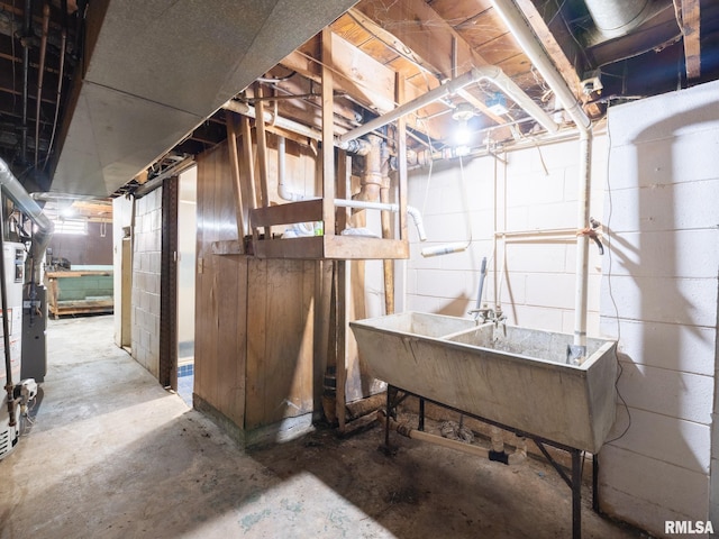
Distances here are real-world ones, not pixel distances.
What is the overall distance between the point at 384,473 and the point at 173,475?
132 cm

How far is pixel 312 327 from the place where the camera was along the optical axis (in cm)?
272

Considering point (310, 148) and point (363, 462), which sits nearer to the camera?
point (363, 462)

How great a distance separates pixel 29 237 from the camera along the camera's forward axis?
3541mm

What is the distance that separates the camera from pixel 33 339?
3414 millimetres

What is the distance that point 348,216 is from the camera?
8.70 ft

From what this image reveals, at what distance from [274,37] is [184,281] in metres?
3.69

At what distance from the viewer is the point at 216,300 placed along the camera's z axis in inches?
108

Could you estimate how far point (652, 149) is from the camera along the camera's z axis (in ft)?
5.58

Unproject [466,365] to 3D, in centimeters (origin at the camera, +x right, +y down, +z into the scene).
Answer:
(54, 48, 167)

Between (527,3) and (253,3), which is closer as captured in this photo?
(253,3)

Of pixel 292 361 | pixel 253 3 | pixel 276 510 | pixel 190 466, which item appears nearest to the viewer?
pixel 253 3

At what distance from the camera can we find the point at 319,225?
8.00 ft

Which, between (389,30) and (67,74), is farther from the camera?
(67,74)

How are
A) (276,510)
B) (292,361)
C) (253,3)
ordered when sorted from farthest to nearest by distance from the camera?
1. (292,361)
2. (276,510)
3. (253,3)

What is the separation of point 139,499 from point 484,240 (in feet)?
9.13

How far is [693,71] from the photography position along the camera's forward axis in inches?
60.9

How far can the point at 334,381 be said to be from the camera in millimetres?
2662

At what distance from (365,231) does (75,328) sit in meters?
6.92

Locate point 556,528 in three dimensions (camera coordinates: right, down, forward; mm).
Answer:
(998, 1311, 1678)

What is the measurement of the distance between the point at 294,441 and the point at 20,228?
3.65 m

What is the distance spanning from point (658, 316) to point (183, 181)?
159 inches

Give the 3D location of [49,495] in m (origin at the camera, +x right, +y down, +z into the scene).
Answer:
(-1.76, 1.28, 1.88)
